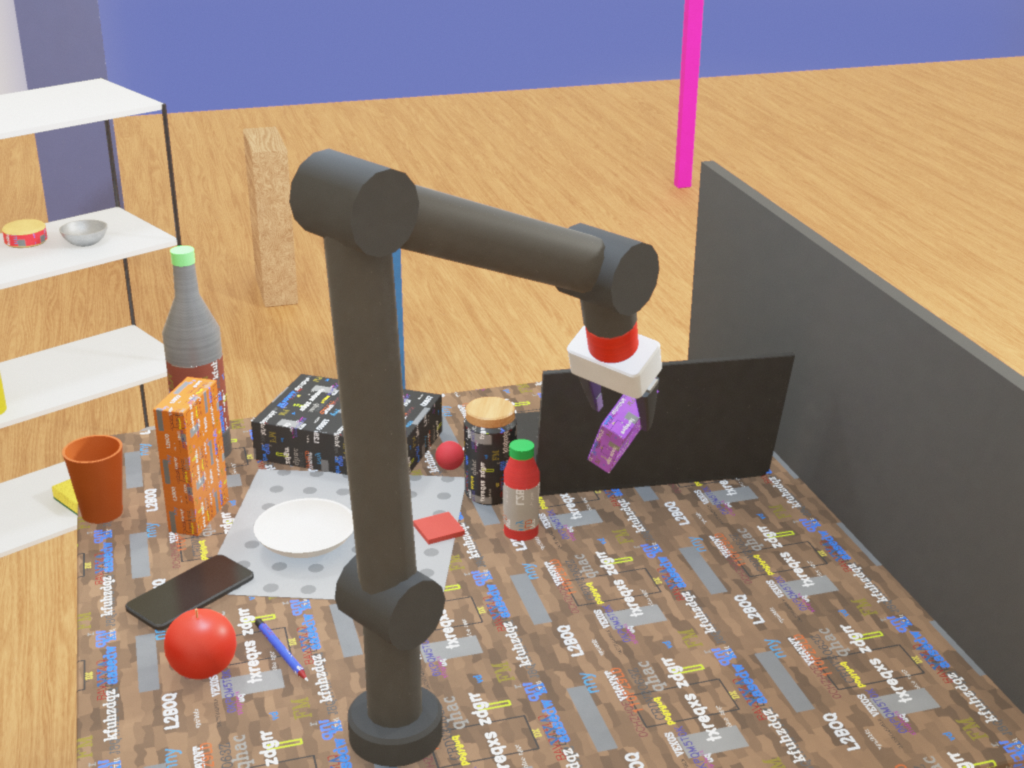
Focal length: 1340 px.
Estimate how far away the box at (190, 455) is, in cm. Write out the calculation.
Real size ≈ 19.1 cm
Endpoints: (183, 381), (199, 533)
Apparent size = sqrt((199 - 183)^2 + (533 - 381)^2) = 153 px
Distance from the camera = focal length * real size / apparent size = 1340 * 19.1 / 153 = 167.3 cm
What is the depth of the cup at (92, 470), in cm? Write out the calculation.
Real size ≈ 11.3 cm
Endpoints: (91, 435), (94, 523)
Apparent size = sqrt((94 - 91)^2 + (523 - 435)^2) = 88 px
Distance from the camera = focal length * real size / apparent size = 1340 * 11.3 / 88 = 172.1 cm
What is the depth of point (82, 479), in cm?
167.5
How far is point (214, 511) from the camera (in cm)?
172.6
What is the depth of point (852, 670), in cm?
145.4
